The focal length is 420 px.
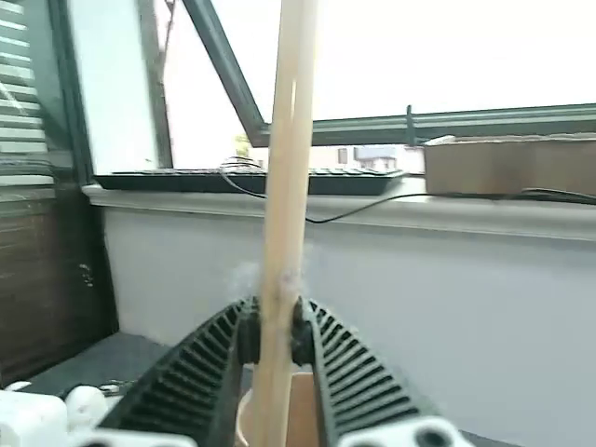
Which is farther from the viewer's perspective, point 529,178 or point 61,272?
point 61,272

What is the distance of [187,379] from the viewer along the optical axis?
0.088 m

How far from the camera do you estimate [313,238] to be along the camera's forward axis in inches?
20.34

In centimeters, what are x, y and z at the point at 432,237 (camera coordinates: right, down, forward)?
(13.1, 1.5, 44.6)

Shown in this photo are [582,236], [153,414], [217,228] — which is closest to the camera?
[153,414]

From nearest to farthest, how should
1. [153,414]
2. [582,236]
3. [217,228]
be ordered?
[153,414], [582,236], [217,228]

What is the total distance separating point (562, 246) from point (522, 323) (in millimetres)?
89

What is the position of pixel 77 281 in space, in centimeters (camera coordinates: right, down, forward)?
(-37.9, 9.5, 69.2)

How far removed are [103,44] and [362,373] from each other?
2.592 feet

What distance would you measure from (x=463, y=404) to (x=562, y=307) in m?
0.159

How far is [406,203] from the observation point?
43.6 cm

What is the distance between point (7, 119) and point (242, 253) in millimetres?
392

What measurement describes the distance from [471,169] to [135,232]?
513 millimetres

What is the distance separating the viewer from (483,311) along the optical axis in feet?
1.443

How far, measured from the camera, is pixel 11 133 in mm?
608

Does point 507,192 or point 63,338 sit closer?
point 507,192

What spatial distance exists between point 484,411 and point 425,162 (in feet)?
0.925

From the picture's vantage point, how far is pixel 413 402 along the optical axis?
0.267 feet

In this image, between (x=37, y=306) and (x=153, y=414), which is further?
(x=37, y=306)

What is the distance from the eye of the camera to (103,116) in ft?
2.359

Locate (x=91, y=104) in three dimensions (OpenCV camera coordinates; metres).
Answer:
(-0.361, -0.198, 0.701)

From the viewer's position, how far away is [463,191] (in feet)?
1.371

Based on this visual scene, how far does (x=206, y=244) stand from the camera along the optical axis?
1.987 feet
